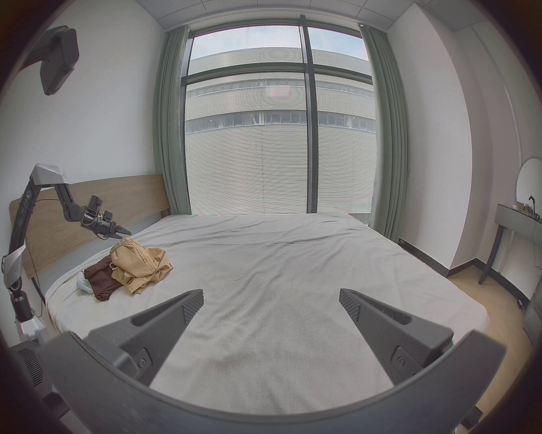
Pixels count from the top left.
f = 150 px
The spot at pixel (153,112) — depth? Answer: 114.2cm
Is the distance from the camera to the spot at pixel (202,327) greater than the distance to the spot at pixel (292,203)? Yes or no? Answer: No
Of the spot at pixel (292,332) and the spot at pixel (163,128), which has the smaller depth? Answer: The spot at pixel (292,332)
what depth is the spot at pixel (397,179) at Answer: 124.2cm
